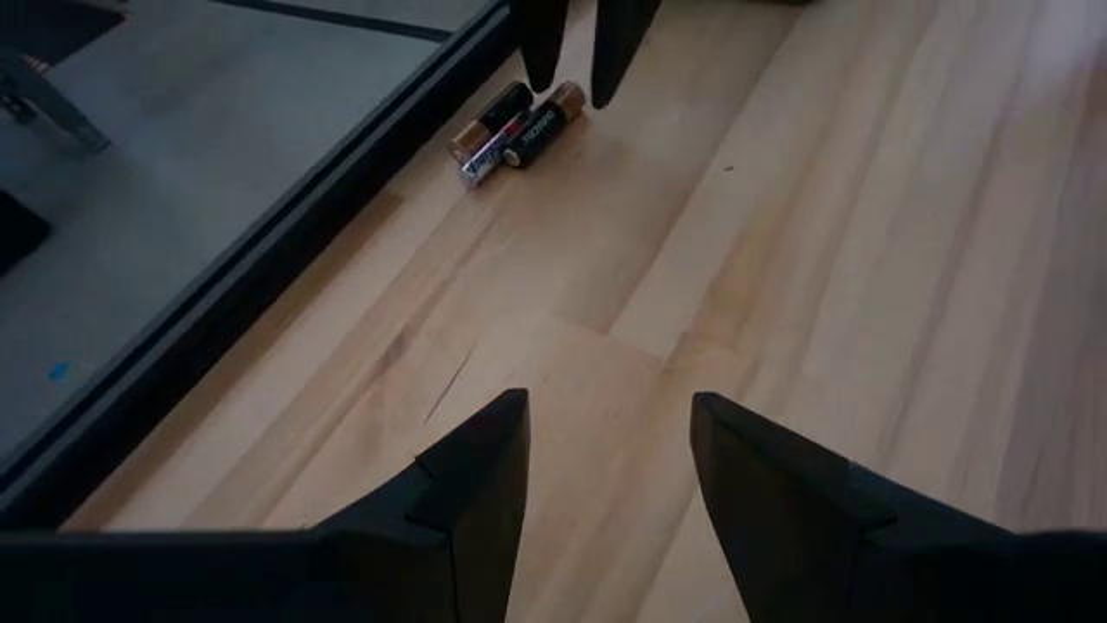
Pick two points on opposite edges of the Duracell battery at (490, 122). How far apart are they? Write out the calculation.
Real size: about 4.8 cm
Endpoints: (453, 156), (528, 89)
Apparent size = sqrt((528 - 453)^2 + (156 - 89)^2) = 101 px
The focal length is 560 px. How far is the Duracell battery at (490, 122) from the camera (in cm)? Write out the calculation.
Distance = focal length * real size / apparent size = 560 * 4.8 / 101 = 26.6 cm
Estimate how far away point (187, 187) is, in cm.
175.0
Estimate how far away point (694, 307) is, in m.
0.192
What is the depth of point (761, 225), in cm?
20.7
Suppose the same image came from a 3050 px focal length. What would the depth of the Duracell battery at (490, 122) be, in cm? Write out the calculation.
Distance = focal length * real size / apparent size = 3050 * 4.8 / 101 = 145.0 cm
